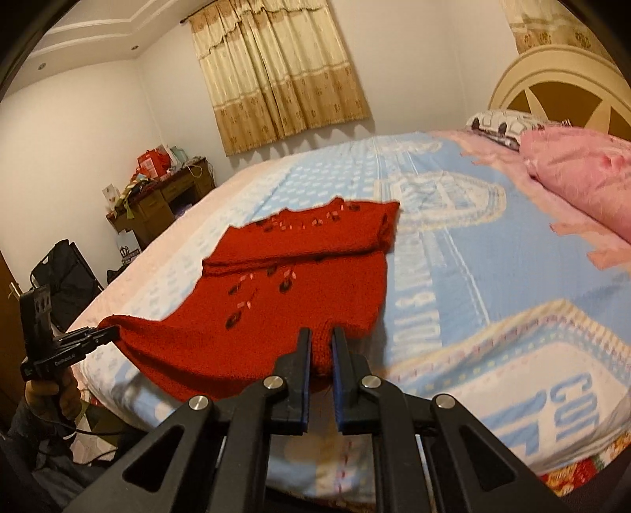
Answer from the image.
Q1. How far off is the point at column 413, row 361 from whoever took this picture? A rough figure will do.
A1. Approx. 18 centimetres.

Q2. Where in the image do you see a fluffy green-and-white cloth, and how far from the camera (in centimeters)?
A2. I don't see any fluffy green-and-white cloth in this image.

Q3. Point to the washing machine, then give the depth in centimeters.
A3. I don't see any washing machine in this image.

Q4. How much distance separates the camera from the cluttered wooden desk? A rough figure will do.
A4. Approx. 186 centimetres.

